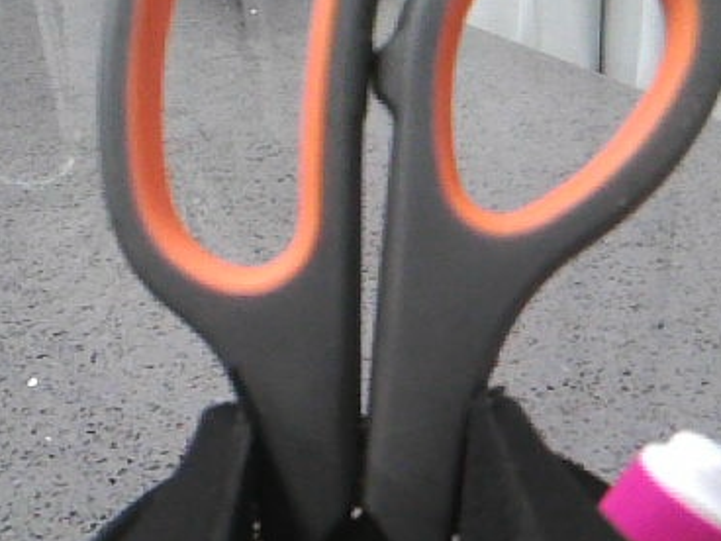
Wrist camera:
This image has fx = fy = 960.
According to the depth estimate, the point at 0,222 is 43.6 cm from the camera.
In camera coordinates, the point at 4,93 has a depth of 59.5 cm.
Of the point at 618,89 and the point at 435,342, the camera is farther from the point at 618,89.
